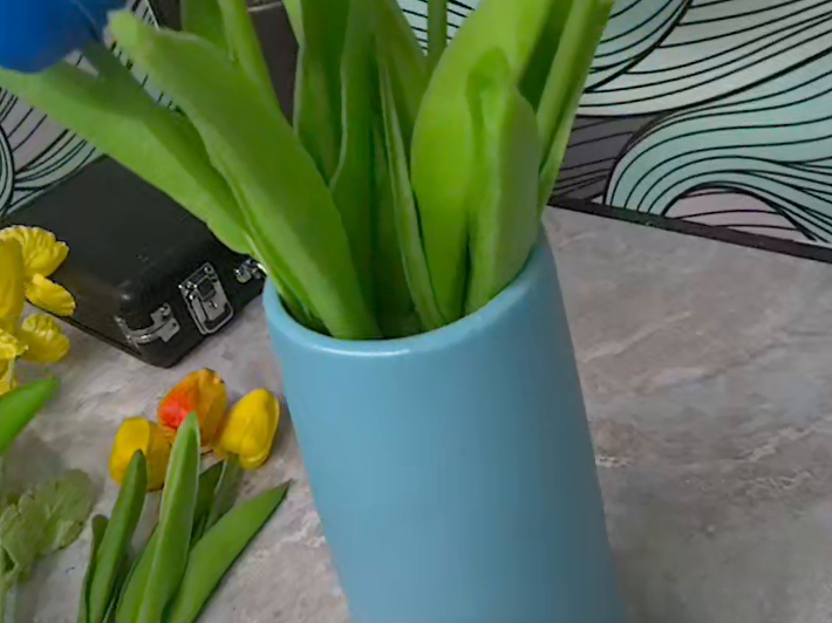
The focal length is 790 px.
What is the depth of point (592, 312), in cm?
52.3
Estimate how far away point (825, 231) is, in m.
0.550
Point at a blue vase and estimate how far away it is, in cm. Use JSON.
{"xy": [455, 542], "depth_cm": 21.3}
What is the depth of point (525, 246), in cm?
17.5
